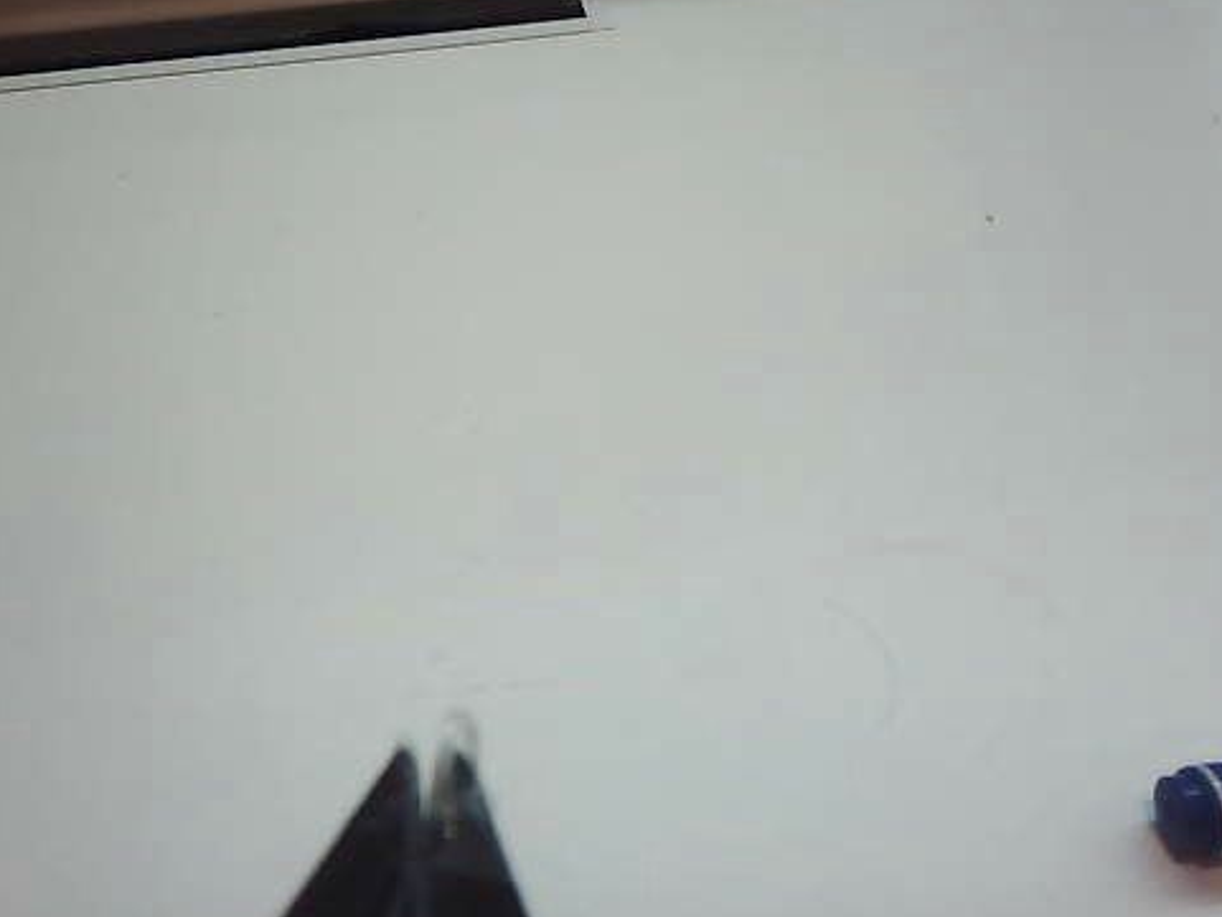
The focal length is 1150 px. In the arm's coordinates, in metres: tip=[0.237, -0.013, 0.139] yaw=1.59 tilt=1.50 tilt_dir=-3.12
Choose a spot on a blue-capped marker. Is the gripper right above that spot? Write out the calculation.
Blue-capped marker: pixel (1220, 809)
Where the gripper would land: below the picture
Offset right in the picture ≈ 0.115 m
Offset up in the picture ≈ 0.066 m
Picture right, in the arm's axes = (cos(yaw), sin(yaw)) = (cos(1.59), sin(1.59)) = (-0.019, 1.000)
Picture up, in the arm's axes = (-sin(yaw), cos(yaw)) = (-1.000, -0.019)
Move = offset right × picture right + offset up × picture up = 0.115 × (-0.019, 1.000) + 0.066 × (-1.000, -0.019) = (-0.068, 0.114) m
Target = tip + move = (0.237, -0.013) + (-0.068, 0.114) = (0.169, 0.101) m
Length of the move = √((-0.068)² + 0.114²) = 0.133 m
Lined up (within 0.02 m)? 0.133 ≥ 0.02, so no
